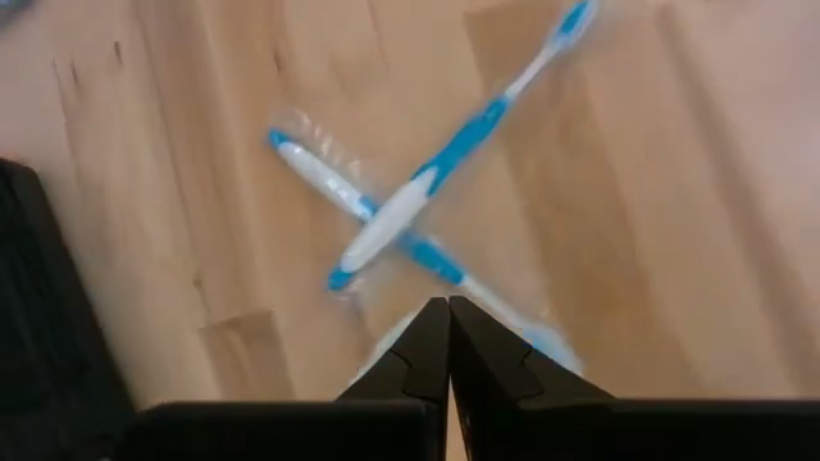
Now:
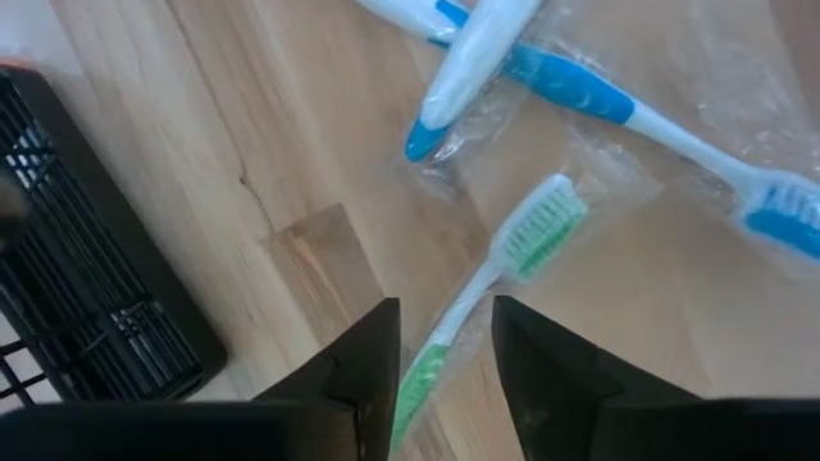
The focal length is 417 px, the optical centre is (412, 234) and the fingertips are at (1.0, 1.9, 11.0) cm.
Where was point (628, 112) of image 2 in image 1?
[460, 278]
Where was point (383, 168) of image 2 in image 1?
[308, 291]
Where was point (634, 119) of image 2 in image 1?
[463, 282]
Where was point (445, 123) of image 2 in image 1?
[355, 269]
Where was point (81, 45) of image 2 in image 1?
[80, 150]
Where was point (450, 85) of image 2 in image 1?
[361, 247]
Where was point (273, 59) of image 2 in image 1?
[242, 204]
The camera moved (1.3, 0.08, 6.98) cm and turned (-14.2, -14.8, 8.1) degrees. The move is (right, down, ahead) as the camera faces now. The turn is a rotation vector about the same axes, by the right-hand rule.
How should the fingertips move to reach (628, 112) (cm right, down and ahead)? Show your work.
In image 1: (460, 278)
Lens distortion: small
Without the rotation = (460, 278) rotated by (14.2, 14.8, -8.1) degrees = (575, 157)
Shift in x = 575 - 628 = -53 px
Pixels from centre = 575 - 412 = 163 px
Depth = (focal length × move right - pixels from centre × move ahead) / shift = (417 × 1.3 - 163 × 6.98) / (-53) = (542.1 - 1137.74) / (-53) = -595.64 / (-53) = 11.2 cm
Right of the camera = (x - centre x) × depth / focal length = (628 - 412) × 11.2 / 417 = 5.8 cm
Down from the camera = (y - centre y) × depth / focal length = (112 - 234) × 11.2 / 417 = -3.3 cm
From the fingertips = (right, down, depth) - fingertips = (5.8, -3.3, 11.2) - (1.0, 1.9, 11.0) = (4.8, -5.2, 0.2) cm
Between the fingers? no
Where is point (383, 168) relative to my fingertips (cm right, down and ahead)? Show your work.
In image 1: (308, 291)
Lens distortion: small
Without the rotation = (308, 291) rotated by (14.2, 14.8, -8.1) degrees = (420, 193)
Shift in x = 420 - 383 = 37 px
Pixels from centre = 420 - 412 = 8 px
Depth = (focal length × move right - pixels from centre × move ahead) / shift = (417 × 1.3 - 8 × 6.98) / 37 = (542.1 - 55.84) / 37 = 486.26 / 37 = 13.1 cm
Right of the camera = (x - centre x) × depth / focal length = (383 - 412) × 13.1 / 417 = -0.9 cm
Down from the camera = (y - centre y) × depth / focal length = (168 - 234) × 13.1 / 417 = -2.1 cm
From the fingertips = (right, down, depth) - fingertips = (-0.9, -2.1, 13.1) - (1.0, 1.9, 11.0) = (-1.9, -4.0, 2.1) cm
Between the fingers? no
